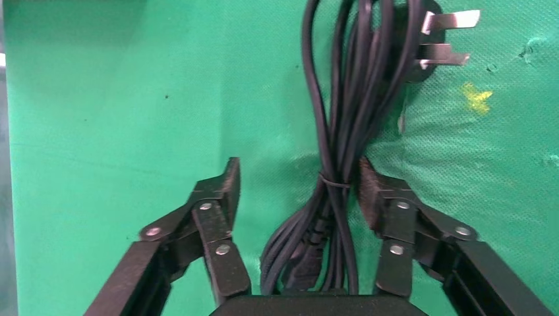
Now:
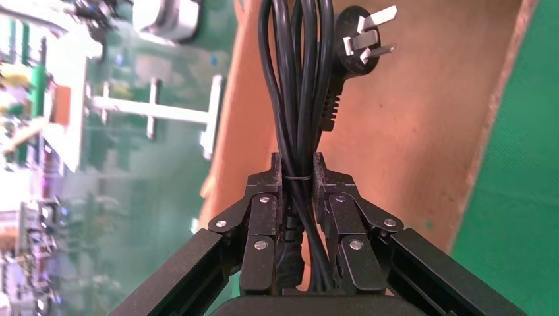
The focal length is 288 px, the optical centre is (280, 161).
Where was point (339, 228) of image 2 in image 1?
on the gripper
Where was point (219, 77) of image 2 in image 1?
out of view
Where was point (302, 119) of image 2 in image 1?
moved
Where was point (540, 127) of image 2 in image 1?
out of view
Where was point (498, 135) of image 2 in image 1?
out of view
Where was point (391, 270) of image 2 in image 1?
on the gripper
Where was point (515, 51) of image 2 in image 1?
out of view
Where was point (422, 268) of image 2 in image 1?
on the gripper
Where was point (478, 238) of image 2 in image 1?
out of view
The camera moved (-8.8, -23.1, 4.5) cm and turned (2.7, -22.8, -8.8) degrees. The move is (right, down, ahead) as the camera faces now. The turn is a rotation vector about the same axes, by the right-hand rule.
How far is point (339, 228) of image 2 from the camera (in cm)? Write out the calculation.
Match in image 1: it moves with the camera, so can't triangulate
Depth ≈ 10.1 cm
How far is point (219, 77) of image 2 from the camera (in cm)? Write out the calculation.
Match in image 1: out of view, so can't triangulate
Depth ≈ 37.8 cm
